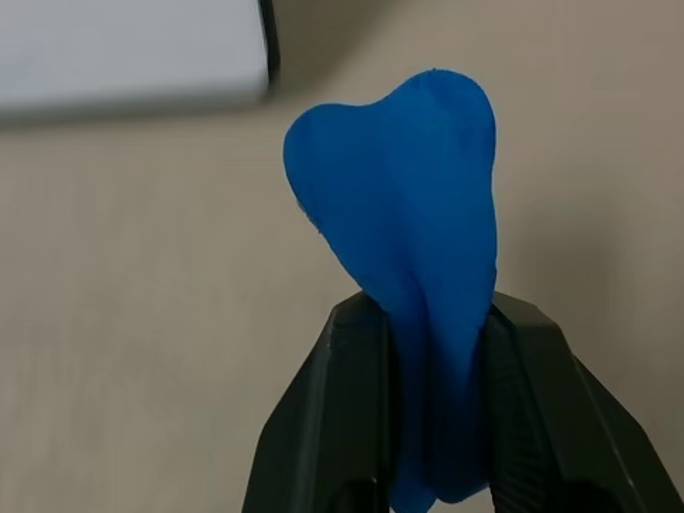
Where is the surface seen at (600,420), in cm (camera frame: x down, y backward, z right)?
(1.9, -6.3, 3.0)

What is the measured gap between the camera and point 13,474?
18.2 centimetres

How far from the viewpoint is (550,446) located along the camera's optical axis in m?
0.06

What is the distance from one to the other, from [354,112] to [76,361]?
0.15 metres

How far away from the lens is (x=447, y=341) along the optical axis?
0.08 m

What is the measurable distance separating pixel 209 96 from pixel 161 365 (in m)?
0.10

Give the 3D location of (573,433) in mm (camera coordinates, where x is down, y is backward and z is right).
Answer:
(20, -61, 26)

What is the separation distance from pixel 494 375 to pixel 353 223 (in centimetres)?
3.0

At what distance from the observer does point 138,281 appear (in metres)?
0.20

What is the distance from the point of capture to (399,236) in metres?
0.08

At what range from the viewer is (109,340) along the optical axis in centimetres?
18.9

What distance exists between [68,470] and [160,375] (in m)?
0.04

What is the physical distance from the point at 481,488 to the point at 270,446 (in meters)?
0.04

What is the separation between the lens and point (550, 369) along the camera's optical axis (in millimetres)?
67

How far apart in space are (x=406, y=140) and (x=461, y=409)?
41 mm

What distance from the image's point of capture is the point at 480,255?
0.08 meters

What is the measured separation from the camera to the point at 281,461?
0.205 ft

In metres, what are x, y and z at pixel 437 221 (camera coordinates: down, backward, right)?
(-0.005, -0.083, 0.014)
